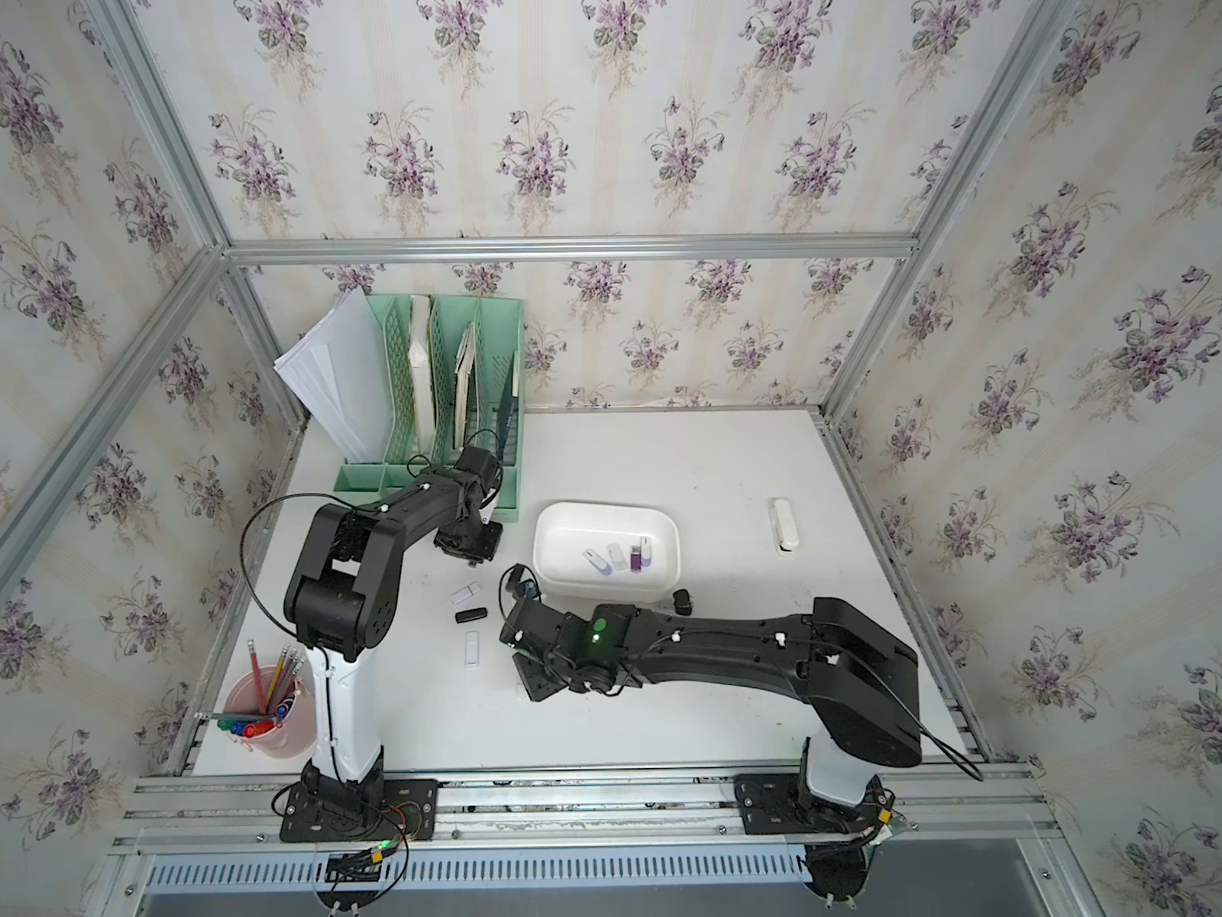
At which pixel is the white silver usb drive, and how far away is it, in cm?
(438, 628), 91.3 cm
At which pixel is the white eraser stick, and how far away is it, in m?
(786, 530), 1.005 m
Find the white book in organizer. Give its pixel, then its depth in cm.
(420, 338), 96.6 cm
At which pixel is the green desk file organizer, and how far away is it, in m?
(450, 376), 1.001 m
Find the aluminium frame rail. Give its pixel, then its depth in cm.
(897, 245), 96.8 cm
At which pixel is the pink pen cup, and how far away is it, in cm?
(272, 710), 77.5 cm
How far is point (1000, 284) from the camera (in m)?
0.834
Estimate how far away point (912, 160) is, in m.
0.891
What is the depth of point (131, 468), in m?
0.780
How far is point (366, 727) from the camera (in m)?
0.636
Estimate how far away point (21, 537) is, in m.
0.571
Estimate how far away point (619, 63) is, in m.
0.794
